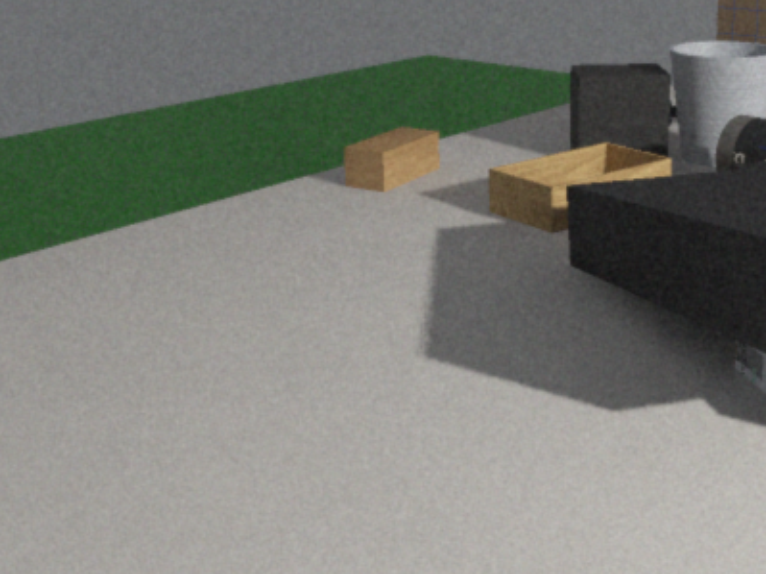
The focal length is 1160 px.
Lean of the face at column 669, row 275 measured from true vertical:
0 deg
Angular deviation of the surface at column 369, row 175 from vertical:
0 deg
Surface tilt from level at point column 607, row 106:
90 deg
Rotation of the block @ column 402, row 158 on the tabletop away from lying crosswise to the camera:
56 deg
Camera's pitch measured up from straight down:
69 deg
